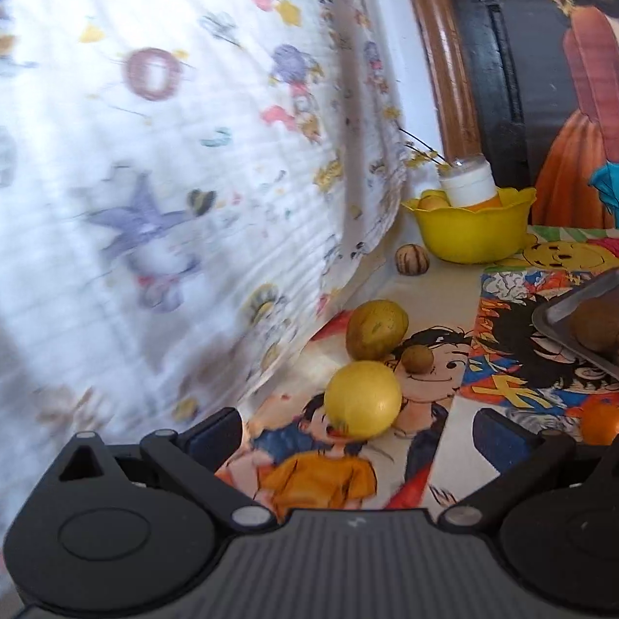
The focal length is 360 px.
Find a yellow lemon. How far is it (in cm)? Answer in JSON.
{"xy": [363, 400], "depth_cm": 24.0}
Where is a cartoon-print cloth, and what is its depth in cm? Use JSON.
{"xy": [452, 297], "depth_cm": 45.3}
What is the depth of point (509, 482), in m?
0.070
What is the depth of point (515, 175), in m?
0.782
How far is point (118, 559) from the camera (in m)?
0.038
